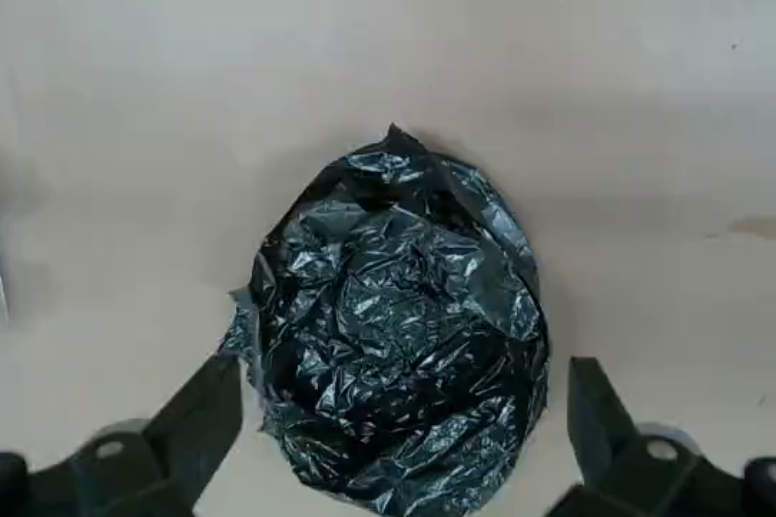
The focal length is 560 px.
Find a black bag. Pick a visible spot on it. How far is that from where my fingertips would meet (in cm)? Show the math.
Where the fingertips would meet: at (408, 365), depth ≈ 15.6 cm
Black bag: at (388, 328), depth ≈ 58.6 cm
Ahead = object depth − fingertip depth = 58.6 − 15.6 = 43.0 cm
Right of the fingertips ≈ -4.4 cm
Down from the fingertips ≈ 10.1 cm
Distance = √(ahead² + right² + down²) = √(43.0² + (-4.4)² + 10.1²) = 44.4 cm
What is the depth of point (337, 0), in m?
0.526
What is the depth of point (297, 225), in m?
0.464
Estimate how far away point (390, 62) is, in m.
0.539
